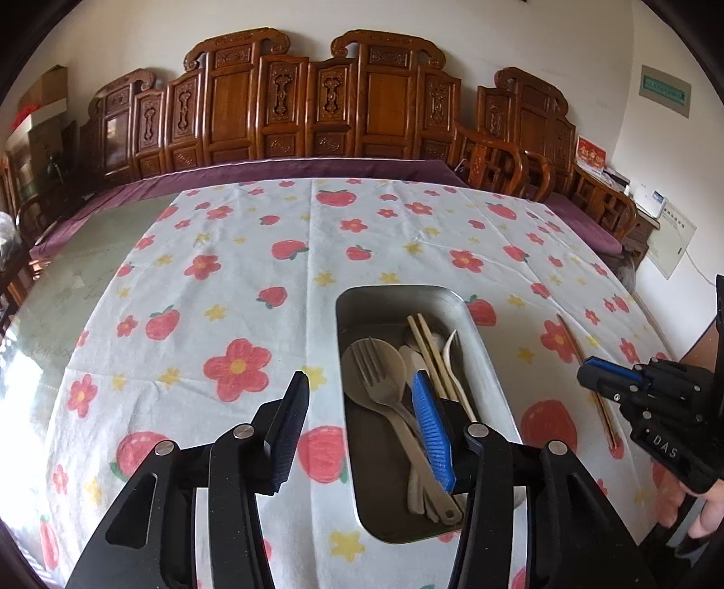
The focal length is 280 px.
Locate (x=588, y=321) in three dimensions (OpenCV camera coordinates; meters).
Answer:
(0.354, 0.021, 0.328)

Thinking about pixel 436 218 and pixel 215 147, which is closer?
pixel 436 218

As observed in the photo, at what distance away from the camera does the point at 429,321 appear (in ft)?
0.94

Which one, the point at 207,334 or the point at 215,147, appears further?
the point at 215,147

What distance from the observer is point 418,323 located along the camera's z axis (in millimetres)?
280

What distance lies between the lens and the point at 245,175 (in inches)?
34.83

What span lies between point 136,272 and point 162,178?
3.213ft

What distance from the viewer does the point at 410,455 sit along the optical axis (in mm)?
180

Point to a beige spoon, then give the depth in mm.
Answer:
(389, 363), 228 mm

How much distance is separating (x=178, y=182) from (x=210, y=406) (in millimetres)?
1079

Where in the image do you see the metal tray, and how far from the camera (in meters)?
[398, 295], 0.262 meters

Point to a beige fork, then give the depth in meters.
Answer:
(378, 385), 0.221 meters

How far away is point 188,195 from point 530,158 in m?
1.05

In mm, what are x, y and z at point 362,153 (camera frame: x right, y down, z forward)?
(5, -684, 1100)

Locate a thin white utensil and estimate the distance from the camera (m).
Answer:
(446, 357), 0.242 m

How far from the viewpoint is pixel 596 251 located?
81.7 centimetres

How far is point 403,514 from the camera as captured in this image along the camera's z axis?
0.539 feet

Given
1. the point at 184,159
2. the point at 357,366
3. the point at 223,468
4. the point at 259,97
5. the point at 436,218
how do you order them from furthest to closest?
the point at 184,159, the point at 259,97, the point at 436,218, the point at 357,366, the point at 223,468

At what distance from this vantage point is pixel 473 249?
0.42 metres

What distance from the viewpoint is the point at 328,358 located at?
0.26 meters

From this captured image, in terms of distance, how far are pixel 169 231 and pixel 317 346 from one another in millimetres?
376
